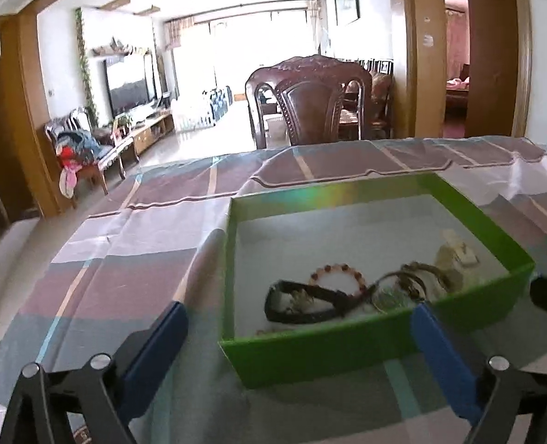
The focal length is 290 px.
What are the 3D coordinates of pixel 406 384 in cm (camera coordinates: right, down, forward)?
(10.5, 13.3, 18.5)

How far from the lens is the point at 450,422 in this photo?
0.473ft

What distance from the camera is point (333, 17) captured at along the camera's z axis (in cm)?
398.9

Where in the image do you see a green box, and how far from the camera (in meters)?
(372, 345), 0.185 meters

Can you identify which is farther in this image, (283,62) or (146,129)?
(146,129)

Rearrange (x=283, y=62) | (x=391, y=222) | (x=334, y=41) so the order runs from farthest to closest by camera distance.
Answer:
(x=334, y=41)
(x=283, y=62)
(x=391, y=222)

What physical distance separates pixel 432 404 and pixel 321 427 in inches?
3.53

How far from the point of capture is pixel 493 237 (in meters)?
0.23

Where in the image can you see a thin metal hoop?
(391, 291)

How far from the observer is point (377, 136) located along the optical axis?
2.47 meters

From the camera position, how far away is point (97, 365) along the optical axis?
0.215ft

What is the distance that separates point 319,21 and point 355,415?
587.1cm

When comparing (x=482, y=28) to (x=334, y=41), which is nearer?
(x=482, y=28)

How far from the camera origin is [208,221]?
0.44m

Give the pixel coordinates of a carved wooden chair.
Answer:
[308, 105]

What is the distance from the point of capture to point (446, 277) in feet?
0.79

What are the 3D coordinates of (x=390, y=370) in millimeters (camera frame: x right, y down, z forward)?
(95, 125, 199)

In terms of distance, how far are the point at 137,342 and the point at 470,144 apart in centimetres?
82.8

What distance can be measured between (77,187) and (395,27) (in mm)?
3605

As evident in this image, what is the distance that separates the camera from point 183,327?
0.11 m

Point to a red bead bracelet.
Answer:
[338, 275]

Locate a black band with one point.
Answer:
[298,304]
